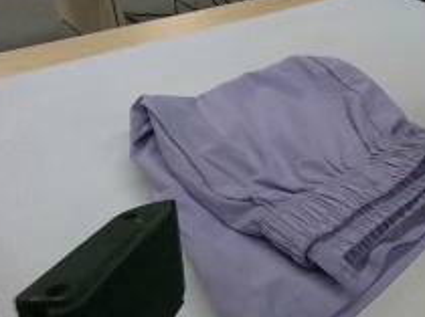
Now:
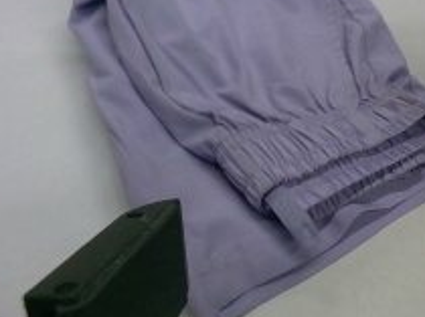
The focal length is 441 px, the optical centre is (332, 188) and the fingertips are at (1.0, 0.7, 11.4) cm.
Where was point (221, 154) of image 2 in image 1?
[265, 228]
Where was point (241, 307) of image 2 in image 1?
out of view
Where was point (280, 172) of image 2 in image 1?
[314, 231]
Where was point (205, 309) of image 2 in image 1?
out of view
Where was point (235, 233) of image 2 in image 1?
[290, 287]
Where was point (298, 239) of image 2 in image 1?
[341, 281]
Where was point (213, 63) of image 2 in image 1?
[244, 157]
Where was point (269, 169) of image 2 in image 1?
[305, 230]
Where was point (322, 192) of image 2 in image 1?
[353, 239]
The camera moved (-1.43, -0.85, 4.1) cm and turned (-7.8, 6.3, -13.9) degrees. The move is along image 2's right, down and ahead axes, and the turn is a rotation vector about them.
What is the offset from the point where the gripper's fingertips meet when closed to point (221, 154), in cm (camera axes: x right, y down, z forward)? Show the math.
In image 1: (265, 228)
Lens distortion: small
With the camera's turn undone = (265, 228) rotated by (7.8, -6.3, 13.9) degrees = (214, 145)
Parallax in y = 145 - 154 = -9 px, too small to triangulate
Estimated depth ≈ 20.9 cm
Right of the camera = (x - centre x) * depth / focal length = (221 - 332) * 20.9 / 441 = -5.3 cm
Down from the camera = (y - centre y) * depth / focal length = (154 - 188) * 20.9 / 441 = -1.6 cm
From the fingertips = (right, down, depth) - fingertips = (-5.3, -1.6, 20.9) - (1.0, 0.7, 11.4) = (-6.3, -2.3, 9.5) cm
Between the fingers? no
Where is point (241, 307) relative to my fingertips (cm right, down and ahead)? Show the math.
In image 1: out of view, so can't triangulate
Estimated depth ≈ 18.6 cm
Right of the camera = (x - centre x) * depth / focal length = (241 - 332) * 18.6 / 441 = -3.8 cm
Down from the camera = (y - centre y) * depth / focal length = (307 - 188) * 18.6 / 441 = 5.0 cm
From the fingertips = (right, down, depth) - fingertips = (-3.8, 5.0, 18.6) - (1.0, 0.7, 11.4) = (-4.8, 4.3, 7.2) cm
Between the fingers? no
